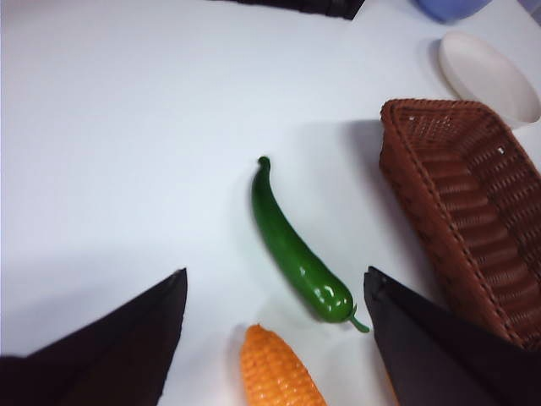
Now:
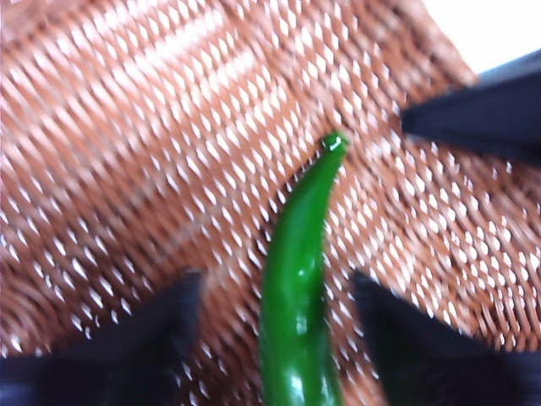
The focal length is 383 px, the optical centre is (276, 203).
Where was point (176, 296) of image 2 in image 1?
on the gripper
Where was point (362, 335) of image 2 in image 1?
on the gripper
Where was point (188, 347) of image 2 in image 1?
on the gripper
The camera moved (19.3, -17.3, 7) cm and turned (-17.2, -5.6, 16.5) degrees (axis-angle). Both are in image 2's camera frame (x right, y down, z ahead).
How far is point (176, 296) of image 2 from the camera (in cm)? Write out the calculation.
In image 1: it moves with the camera, so can't triangulate
Depth by eye ≈ 9.4 cm
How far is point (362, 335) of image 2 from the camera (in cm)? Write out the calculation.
In image 1: it moves with the camera, so can't triangulate
Depth by eye ≈ 8.6 cm
